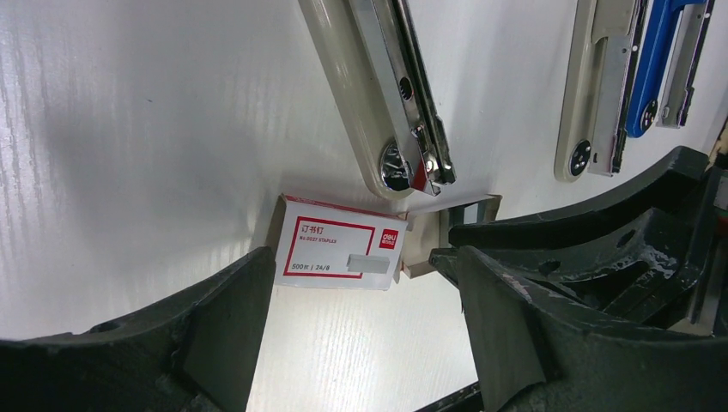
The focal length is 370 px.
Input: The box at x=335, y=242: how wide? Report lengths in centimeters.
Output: 4.0 centimetres
